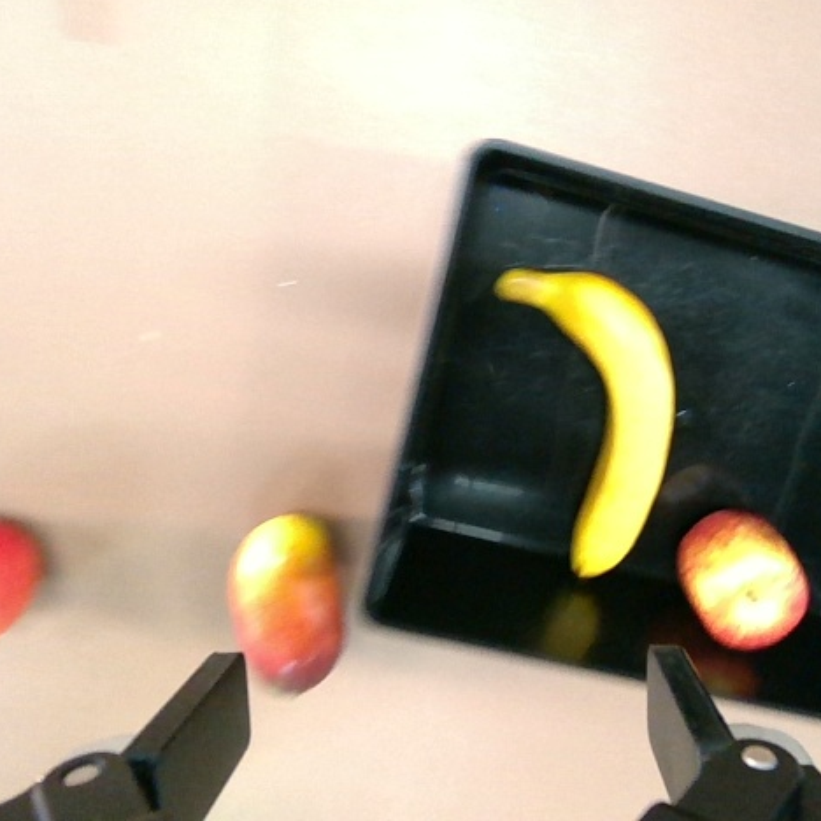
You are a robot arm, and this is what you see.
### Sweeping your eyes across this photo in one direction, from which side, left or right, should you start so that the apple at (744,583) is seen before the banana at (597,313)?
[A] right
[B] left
A

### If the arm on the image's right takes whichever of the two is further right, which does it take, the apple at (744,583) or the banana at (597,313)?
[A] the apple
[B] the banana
A

